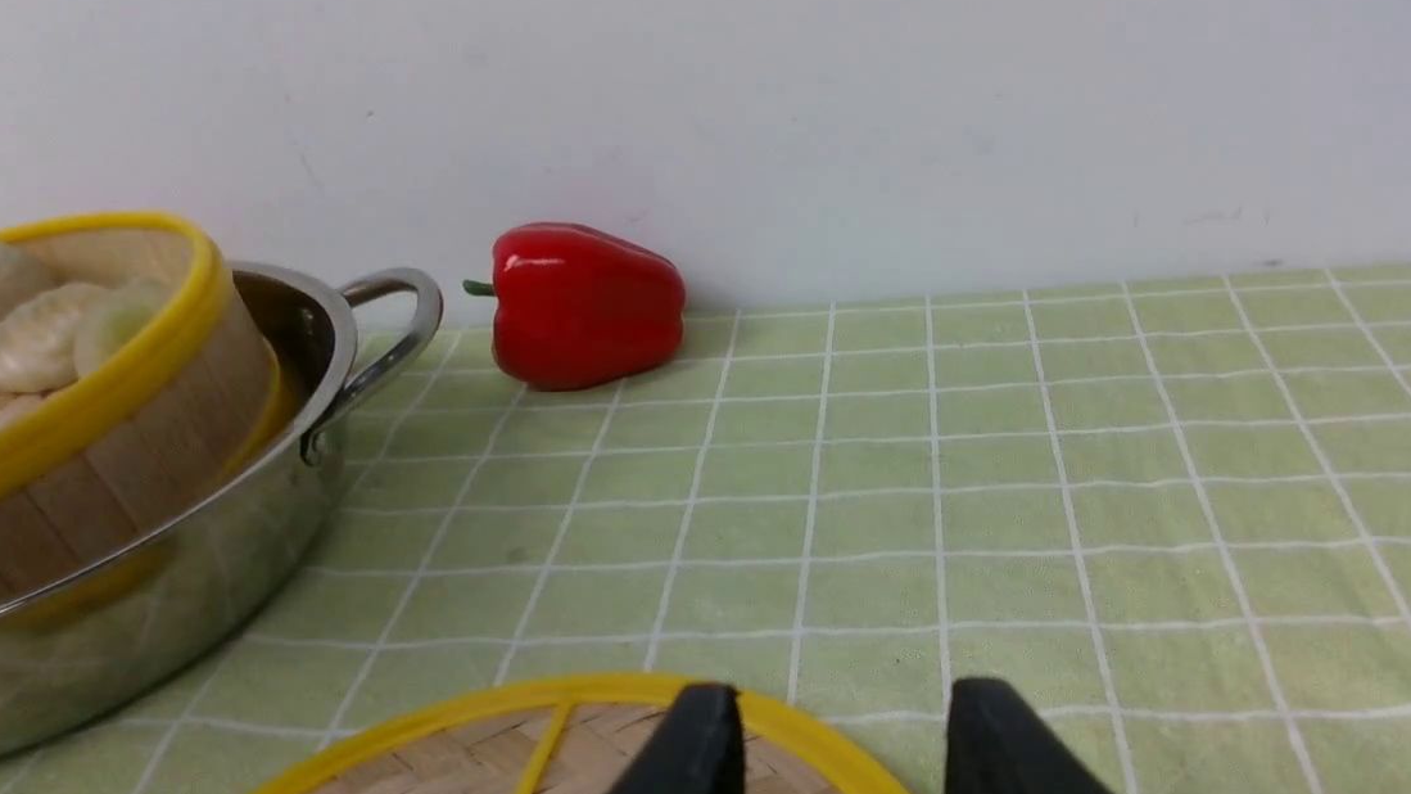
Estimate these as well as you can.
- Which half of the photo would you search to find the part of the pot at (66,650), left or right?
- left
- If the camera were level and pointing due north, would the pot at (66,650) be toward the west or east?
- west
